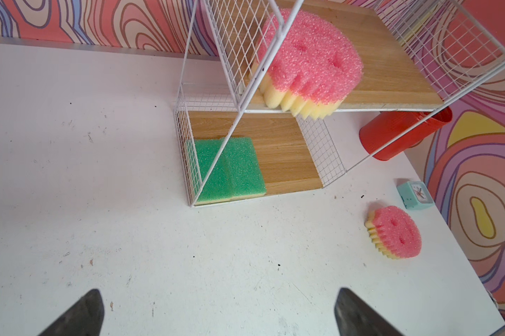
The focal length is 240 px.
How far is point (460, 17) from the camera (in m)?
0.587
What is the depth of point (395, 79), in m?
0.300
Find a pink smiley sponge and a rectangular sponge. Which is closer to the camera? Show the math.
Pink smiley sponge: at (393, 230), depth ≈ 47.7 cm
Rectangular sponge: at (236, 178), depth ≈ 42.9 cm
Compare the depths: 42.9 < 47.7
Closer: rectangular sponge
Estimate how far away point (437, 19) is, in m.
0.626
